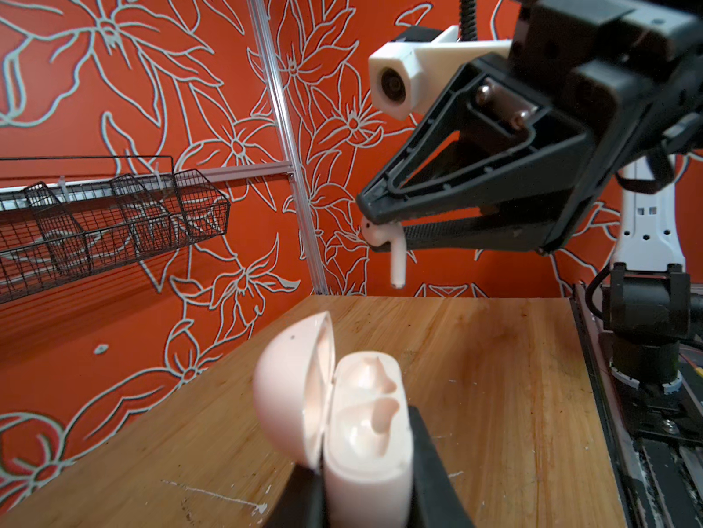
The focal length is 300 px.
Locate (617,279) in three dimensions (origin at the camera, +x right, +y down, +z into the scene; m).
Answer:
(0.325, 0.017, 0.348)

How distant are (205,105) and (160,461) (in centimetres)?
68.0

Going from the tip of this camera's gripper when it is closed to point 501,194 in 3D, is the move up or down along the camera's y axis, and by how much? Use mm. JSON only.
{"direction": "up", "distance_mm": 74}

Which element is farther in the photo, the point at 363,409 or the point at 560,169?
the point at 560,169

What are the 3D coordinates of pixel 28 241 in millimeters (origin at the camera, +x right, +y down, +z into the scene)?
(-472, -32, 452)

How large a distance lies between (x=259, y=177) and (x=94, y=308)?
0.481 meters

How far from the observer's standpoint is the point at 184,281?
2.190 ft

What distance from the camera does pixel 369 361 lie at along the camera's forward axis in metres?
0.086

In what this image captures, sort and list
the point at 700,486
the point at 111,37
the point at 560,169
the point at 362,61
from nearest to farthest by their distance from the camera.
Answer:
the point at 560,169
the point at 700,486
the point at 111,37
the point at 362,61

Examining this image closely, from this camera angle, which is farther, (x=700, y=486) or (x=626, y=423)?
(x=626, y=423)

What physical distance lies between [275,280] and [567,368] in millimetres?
726

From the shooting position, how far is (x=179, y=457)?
0.450 meters

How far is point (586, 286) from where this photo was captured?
25.55 inches

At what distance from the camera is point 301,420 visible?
0.225 feet

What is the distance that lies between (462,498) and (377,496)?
1.047 feet

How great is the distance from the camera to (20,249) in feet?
1.440

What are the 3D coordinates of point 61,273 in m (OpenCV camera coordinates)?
(-0.442, 0.013, 0.469)

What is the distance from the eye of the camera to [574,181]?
0.116m

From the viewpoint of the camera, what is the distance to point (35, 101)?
460 mm

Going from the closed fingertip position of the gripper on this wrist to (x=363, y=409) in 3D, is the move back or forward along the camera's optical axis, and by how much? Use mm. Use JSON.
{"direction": "back", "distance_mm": 22}

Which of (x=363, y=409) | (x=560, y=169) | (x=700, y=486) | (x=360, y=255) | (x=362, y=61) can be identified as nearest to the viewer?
(x=363, y=409)

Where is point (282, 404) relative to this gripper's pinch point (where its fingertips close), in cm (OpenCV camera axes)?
(-2.0, -1.7, -2.5)

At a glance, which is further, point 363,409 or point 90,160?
point 90,160

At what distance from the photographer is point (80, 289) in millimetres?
519

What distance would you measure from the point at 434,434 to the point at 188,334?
552 millimetres

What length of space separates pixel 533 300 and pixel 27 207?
0.892 meters

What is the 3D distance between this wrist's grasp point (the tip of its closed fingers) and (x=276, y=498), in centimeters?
34.2
